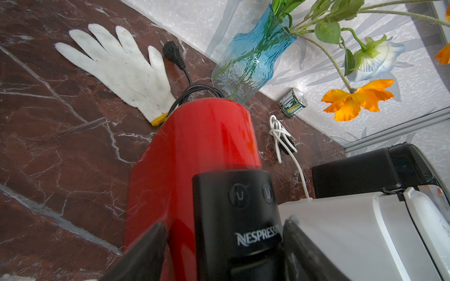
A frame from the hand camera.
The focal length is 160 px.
**Is it false that the white glove sits right of the photo's centre?**
Yes

**Would the NumPy slice img[:, :img.shape[1] // 2] include the white glove?**
Yes

